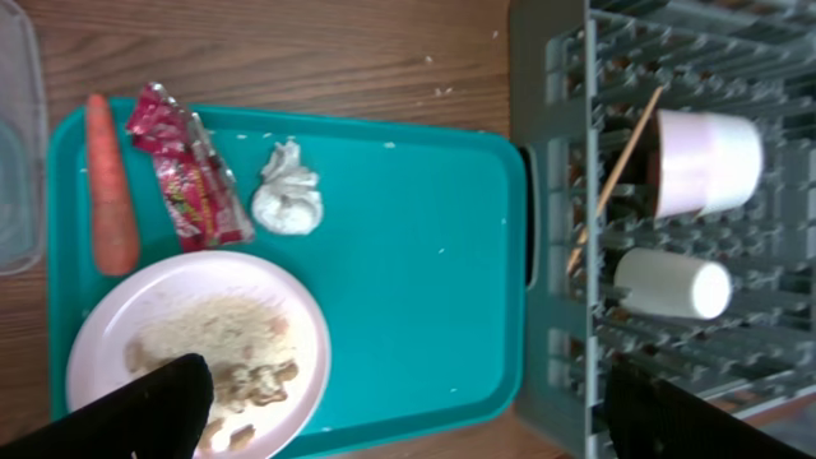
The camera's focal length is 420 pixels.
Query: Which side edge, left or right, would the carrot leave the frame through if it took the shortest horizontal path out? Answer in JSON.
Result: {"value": "left"}
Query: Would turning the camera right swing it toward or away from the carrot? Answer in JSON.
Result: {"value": "away from"}
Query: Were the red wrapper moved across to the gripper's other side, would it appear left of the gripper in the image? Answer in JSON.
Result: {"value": "no"}
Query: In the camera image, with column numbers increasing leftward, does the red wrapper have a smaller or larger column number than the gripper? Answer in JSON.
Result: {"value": "larger"}
